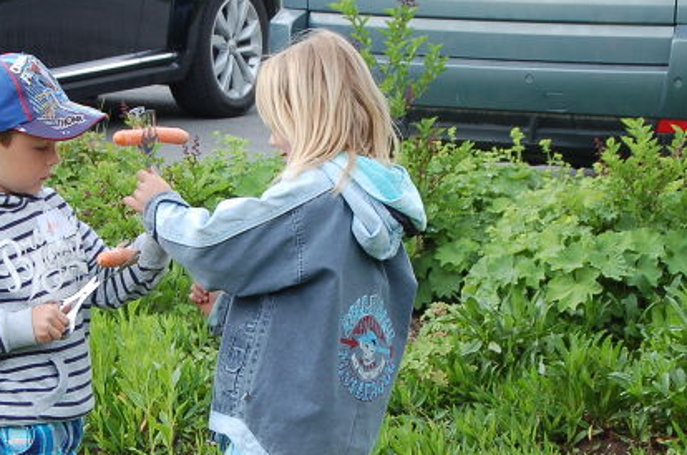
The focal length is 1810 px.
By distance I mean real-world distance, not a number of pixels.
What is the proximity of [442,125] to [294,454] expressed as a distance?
12.7 ft

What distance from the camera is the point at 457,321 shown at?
209 inches

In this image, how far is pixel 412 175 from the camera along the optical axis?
231 inches

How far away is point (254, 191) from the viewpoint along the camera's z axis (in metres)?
6.07

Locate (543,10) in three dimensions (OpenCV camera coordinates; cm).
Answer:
(72, -79, 665)

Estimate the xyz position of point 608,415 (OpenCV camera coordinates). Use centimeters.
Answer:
(72, 52, 500)

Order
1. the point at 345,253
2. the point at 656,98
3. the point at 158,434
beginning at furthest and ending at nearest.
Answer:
1. the point at 656,98
2. the point at 158,434
3. the point at 345,253

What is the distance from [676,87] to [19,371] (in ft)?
12.2

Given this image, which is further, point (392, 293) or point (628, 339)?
point (628, 339)

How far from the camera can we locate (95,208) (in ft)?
20.0

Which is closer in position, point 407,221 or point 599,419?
point 407,221

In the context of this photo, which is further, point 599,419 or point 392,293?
point 599,419

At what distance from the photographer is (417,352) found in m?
5.28

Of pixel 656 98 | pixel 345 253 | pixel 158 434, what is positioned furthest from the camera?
pixel 656 98

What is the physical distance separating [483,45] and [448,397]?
1.95m

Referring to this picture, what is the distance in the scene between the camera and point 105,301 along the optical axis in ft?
11.3

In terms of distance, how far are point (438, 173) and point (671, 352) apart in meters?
1.19

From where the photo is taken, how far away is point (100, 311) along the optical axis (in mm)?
5617

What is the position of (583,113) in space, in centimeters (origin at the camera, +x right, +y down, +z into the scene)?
(87, -41, 666)

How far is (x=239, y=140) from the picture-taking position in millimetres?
6371

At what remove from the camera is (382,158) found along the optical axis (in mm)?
3326

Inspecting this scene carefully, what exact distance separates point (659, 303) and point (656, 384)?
1.56 feet

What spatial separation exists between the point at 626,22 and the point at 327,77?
3459mm
